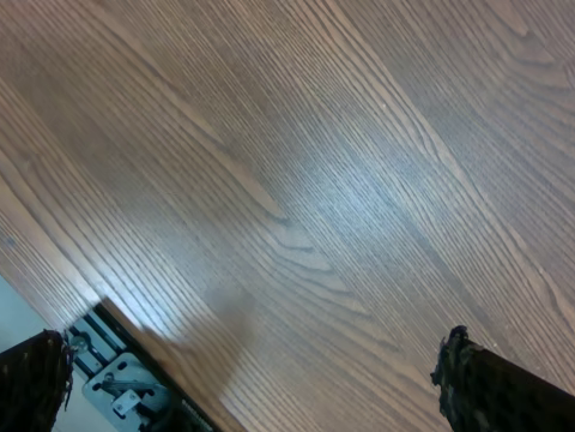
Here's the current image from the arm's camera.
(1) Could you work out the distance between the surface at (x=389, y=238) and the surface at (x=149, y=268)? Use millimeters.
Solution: 245
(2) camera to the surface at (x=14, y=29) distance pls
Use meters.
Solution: 0.347
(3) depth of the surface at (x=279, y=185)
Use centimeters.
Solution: 38.3
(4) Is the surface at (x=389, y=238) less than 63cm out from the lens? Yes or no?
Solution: yes
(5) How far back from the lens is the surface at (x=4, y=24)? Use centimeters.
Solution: 34.6
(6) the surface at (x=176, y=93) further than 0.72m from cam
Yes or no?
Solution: no
